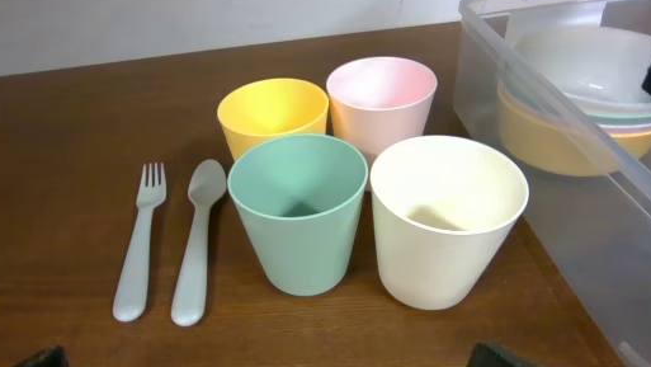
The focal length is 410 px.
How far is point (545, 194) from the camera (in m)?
0.263
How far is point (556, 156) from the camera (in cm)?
24.1
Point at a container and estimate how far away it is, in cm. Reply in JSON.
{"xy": [600, 215], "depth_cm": 21.1}
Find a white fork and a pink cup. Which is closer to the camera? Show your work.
White fork: pixel (133, 285), depth ≈ 29.0 cm
Pink cup: pixel (381, 88), depth ≈ 32.3 cm
Compare the depths: 29.0 < 32.3
Answer: white fork
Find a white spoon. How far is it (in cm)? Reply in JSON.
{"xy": [206, 188], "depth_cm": 35.3}
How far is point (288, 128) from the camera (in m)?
0.328
